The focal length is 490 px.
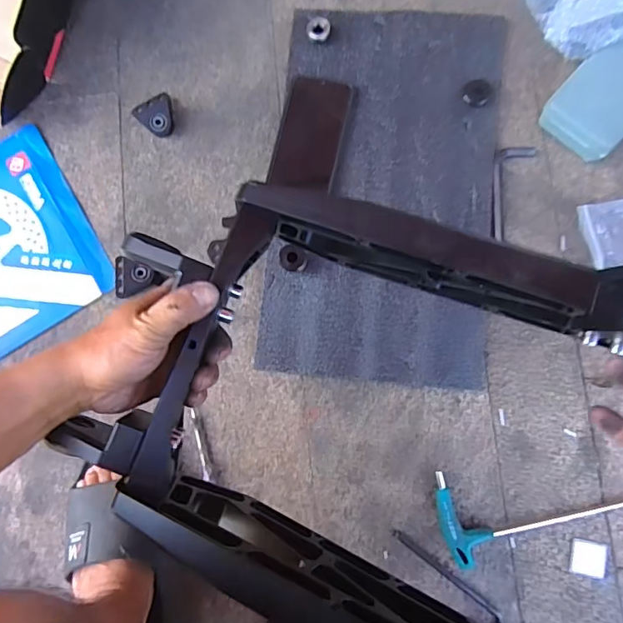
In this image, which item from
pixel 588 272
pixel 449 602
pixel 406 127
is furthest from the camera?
pixel 406 127

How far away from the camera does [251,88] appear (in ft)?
1.956

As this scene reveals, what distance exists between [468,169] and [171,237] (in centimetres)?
35.3

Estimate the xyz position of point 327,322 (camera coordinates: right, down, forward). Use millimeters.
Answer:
(18, 13, 548)

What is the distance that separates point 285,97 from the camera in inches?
22.98

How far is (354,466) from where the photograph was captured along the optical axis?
1.749 feet

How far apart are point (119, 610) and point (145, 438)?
23.9 centimetres

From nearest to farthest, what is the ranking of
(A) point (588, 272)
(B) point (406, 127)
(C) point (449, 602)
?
(A) point (588, 272), (C) point (449, 602), (B) point (406, 127)

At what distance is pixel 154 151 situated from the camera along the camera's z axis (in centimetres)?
59.4

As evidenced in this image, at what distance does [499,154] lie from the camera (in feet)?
1.816

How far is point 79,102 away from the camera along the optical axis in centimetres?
60.9

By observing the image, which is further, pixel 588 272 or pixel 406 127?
pixel 406 127

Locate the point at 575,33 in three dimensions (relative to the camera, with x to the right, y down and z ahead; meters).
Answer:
(0.277, -0.292, 0.516)

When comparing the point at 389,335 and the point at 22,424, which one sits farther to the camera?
the point at 389,335

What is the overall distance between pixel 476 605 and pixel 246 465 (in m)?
0.278

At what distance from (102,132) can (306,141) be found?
255mm

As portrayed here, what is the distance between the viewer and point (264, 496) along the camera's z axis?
1.745 feet

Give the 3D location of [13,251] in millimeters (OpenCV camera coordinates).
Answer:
(-357, -72, 586)

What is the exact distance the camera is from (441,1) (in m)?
0.589

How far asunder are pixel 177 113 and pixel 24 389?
41.6 cm

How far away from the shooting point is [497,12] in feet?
1.904

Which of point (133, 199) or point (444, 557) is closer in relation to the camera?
point (444, 557)

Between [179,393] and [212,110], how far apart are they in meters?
0.400
